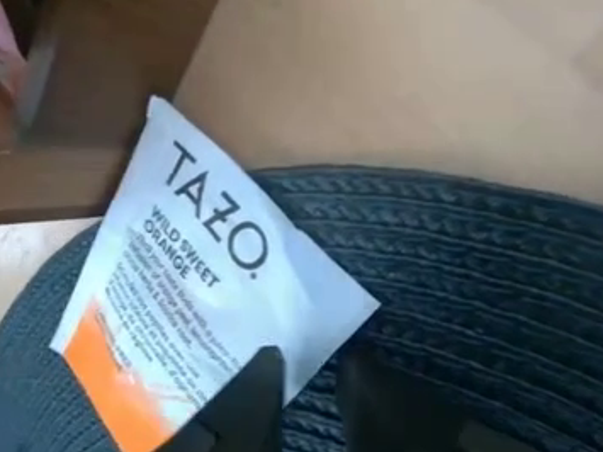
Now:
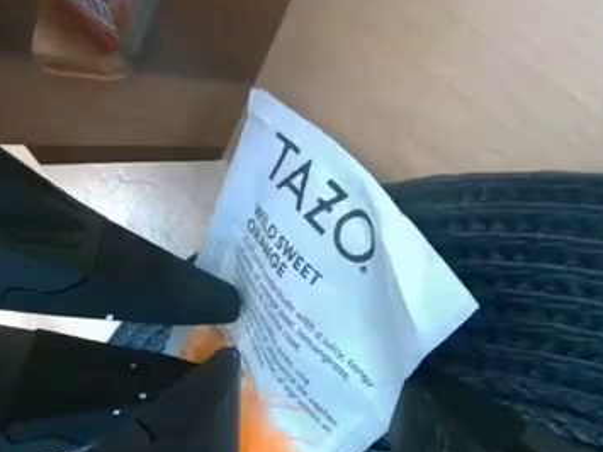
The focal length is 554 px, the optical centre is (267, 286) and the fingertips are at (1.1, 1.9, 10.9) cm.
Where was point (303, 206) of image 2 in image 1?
[201, 214]
